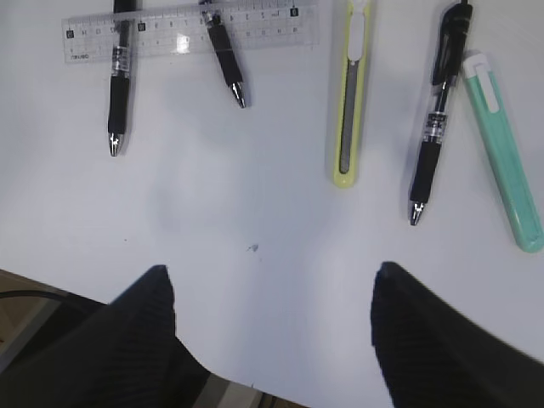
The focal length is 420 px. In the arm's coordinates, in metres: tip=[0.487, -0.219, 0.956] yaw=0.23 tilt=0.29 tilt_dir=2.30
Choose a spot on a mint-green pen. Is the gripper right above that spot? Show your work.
Mint-green pen: pixel (503, 153)
Going straight down, the gripper lands at: (299, 185)
Error right in the picture ≈ 0.123 m
Error up in the picture ≈ 0.022 m
Picture right, in the arm's axes = (cos(yaw), sin(yaw)) = (cos(0.23), sin(0.23)) = (0.974, 0.228)
Picture up, in the arm's axes = (-sin(yaw), cos(yaw)) = (-0.228, 0.974)
Move = error right · picture right + error up · picture up = 0.123 · (0.974, 0.228) + 0.022 · (-0.228, 0.974) = (0.115, 0.049) m
Goal = tip + move = (0.487, -0.219) + (0.115, 0.049) = (0.602, -0.170) m
Distance to move = √(0.115² + 0.049²) = 0.125 m
Lined up (within 0.02 m)? 0.125 ≥ 0.02, so no
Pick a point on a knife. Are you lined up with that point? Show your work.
Knife: pixel (350, 101)
Going straight down, the gripper lands at: (299, 185)
Error right in the picture ≈ 0.032 m
Error up in the picture ≈ 0.055 m
Picture right, in the arm's axes = (cos(yaw), sin(yaw)) = (cos(0.23), sin(0.23)) = (0.974, 0.228)
Picture up, in the arm's axes = (-sin(yaw), cos(yaw)) = (-0.228, 0.974)
Move = error right · picture right + error up · picture up = 0.032 · (0.974, 0.228) + 0.055 · (-0.228, 0.974) = (0.019, 0.061) m
Goal = tip + move = (0.487, -0.219) + (0.019, 0.061) = (0.506, -0.158) m
Distance to move = √(0.019² + 0.061²) = 0.064 m
Lined up (within 0.02 m)? 0.064 ≥ 0.02, so no
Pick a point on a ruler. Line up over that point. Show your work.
Ruler: pixel (187, 29)
Going straight down, the gripper lands at: (299, 185)
Error right in the picture ≈ -0.074 m
Error up in the picture ≈ 0.101 m
Picture right, in the arm's axes = (cos(yaw), sin(yaw)) = (cos(0.23), sin(0.23)) = (0.974, 0.228)
Picture up, in the arm's axes = (-sin(yaw), cos(yaw)) = (-0.228, 0.974)
Move = error right · picture right + error up · picture up = -0.074 · (0.974, 0.228) + 0.101 · (-0.228, 0.974) = (-0.095, 0.082) m
Goal = tip + move = (0.487, -0.219) + (-0.095, 0.082) = (0.392, -0.137) m
Distance to move = √((-0.095)² + 0.082²) = 0.125 m
Lined up to begin with (within 0.02 m)? 0.125 ≥ 0.02, so no
